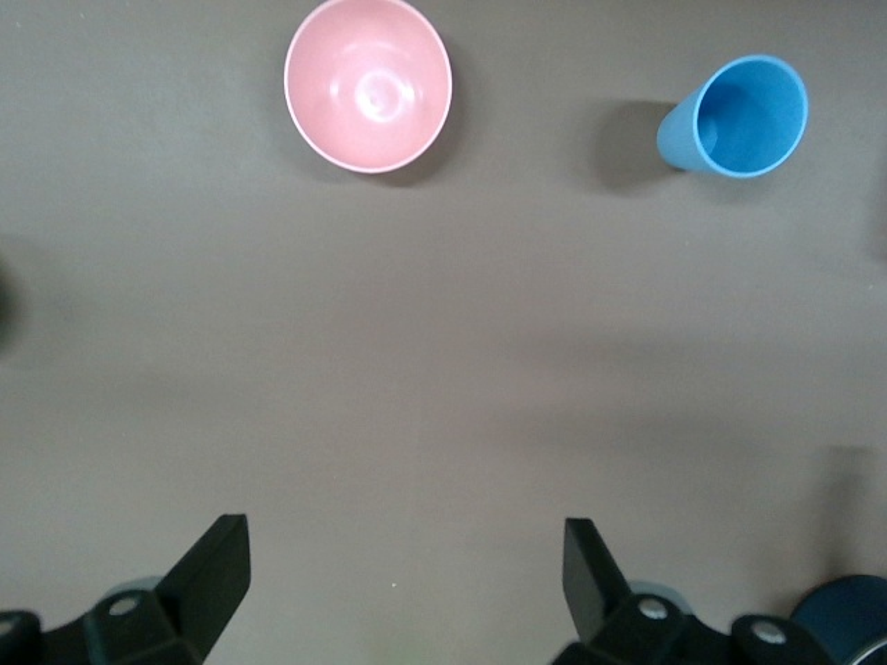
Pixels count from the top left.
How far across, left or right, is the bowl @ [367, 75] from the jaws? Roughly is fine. 5 centimeters to the left
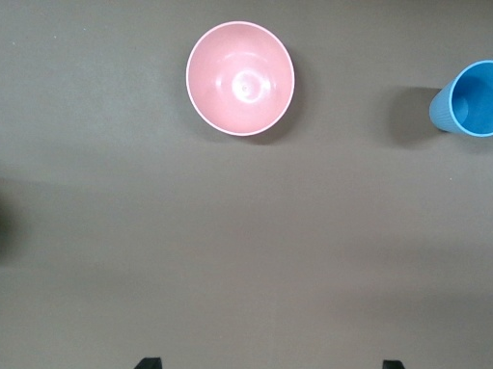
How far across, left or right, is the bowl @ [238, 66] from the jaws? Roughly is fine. 7 centimeters to the left
